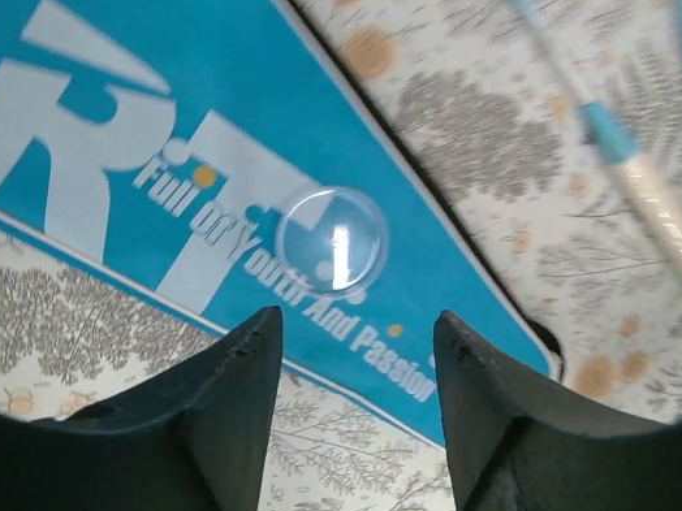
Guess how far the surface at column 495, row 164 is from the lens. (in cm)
Roughly 34.0 cm from the viewpoint.
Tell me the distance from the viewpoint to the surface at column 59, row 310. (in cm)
I'd estimate 28.3 cm.
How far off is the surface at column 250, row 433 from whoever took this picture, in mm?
105 mm from the camera.
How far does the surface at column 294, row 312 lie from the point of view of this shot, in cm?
Approximately 30.3 cm.
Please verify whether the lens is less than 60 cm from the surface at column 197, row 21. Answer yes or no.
yes
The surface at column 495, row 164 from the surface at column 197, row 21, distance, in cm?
Around 20.4 cm.
